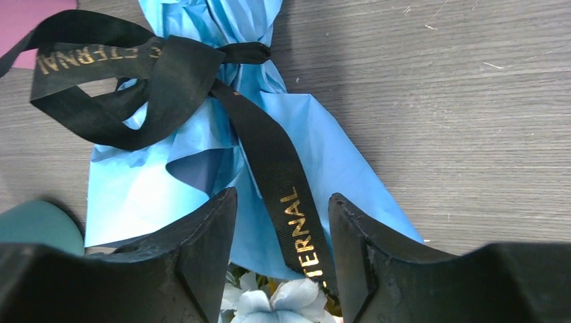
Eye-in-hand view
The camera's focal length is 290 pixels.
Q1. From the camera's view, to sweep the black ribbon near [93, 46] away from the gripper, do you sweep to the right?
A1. No.

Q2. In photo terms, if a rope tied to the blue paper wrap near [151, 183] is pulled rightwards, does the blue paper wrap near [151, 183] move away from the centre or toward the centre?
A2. Toward the centre.

